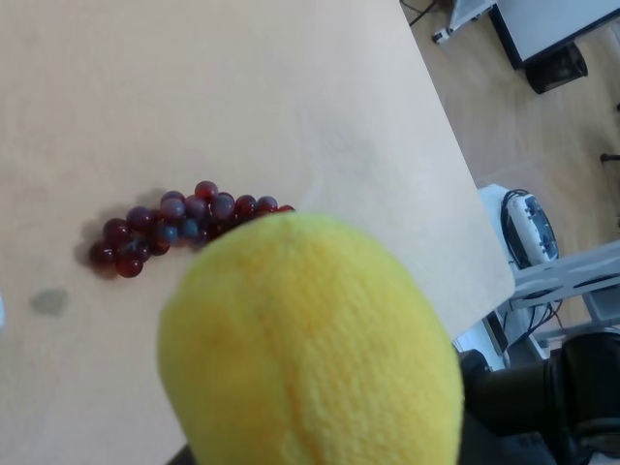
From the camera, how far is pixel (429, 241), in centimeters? 77.8
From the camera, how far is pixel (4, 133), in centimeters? 39.7
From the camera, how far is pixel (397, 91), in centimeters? 84.3
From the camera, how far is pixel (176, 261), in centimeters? 46.4
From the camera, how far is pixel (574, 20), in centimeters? 338.9
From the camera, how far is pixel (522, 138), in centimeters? 339.9
